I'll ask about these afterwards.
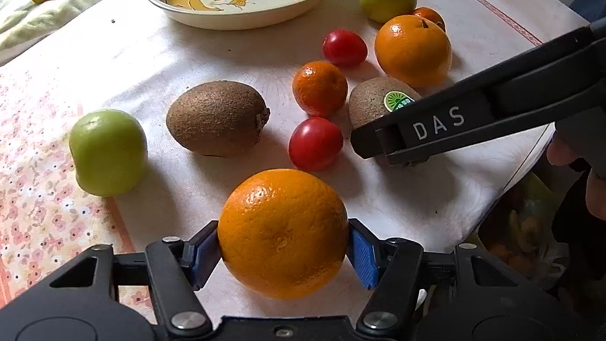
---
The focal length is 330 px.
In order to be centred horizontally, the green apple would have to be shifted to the right.
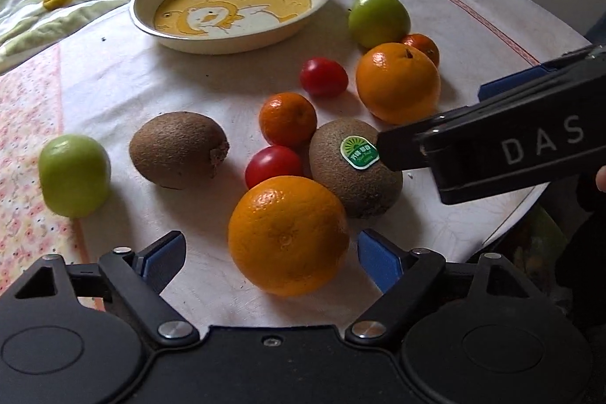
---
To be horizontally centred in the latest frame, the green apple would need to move right.
